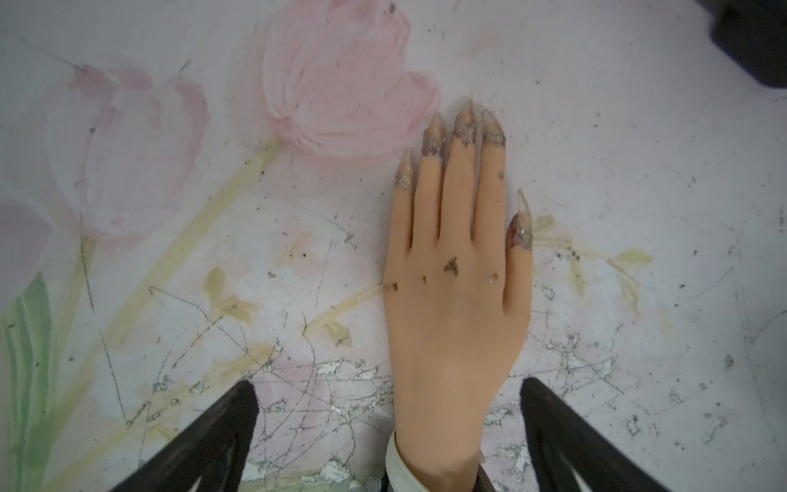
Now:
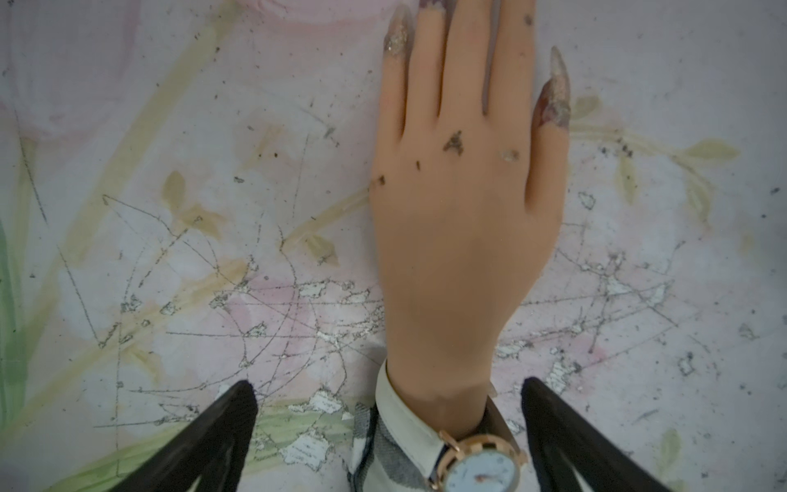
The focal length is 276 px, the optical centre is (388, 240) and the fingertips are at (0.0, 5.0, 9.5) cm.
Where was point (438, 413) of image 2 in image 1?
[443, 485]
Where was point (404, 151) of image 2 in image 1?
[412, 263]
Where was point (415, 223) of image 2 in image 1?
[421, 323]
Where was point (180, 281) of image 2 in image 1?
[211, 362]
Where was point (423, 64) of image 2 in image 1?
[426, 198]
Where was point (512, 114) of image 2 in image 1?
[492, 246]
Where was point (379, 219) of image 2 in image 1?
[392, 316]
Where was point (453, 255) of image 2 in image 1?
[450, 350]
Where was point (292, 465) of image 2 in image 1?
out of view
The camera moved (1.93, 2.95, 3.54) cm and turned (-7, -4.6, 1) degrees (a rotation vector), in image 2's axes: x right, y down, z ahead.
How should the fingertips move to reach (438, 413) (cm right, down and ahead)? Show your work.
In image 1: (443, 485)
Lens distortion: small
Without the rotation = (443, 485) rotated by (7, 4.6, -1) degrees = (464, 433)
Shift in x = 464 - 438 = 26 px
Pixels from centre = 464 - 388 = 76 px
Depth = (focal length * move right - pixels from centre * move ahead) / shift = (276 * 1.93 - 76 * 3.54) / 26 = (532.68 - 269.04) / 26 = 263.64 / 26 = 10.1 cm
Right of the camera ≈ 1.8 cm
Down from the camera ≈ 5.9 cm
From the fingertips = (right, down, depth) - fingertips = (1.8, 5.9, 10.1) - (0.0, 5.0, 9.5) = (1.8, 0.9, 0.6) cm
Between the fingers? maybe
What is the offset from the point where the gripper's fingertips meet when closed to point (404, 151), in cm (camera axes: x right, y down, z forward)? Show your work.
In image 1: (412, 263)
Lens distortion: small, but non-square pixels can throw off triangulation
Depth ≈ 11.8 cm
Right of the camera ≈ 0.7 cm
Down from the camera ≈ -3.6 cm
From the fingertips = (right, down, depth) - fingertips = (0.7, -3.6, 11.8) - (0.0, 5.0, 9.5) = (0.7, -8.6, 2.3) cm
Between the fingers? no
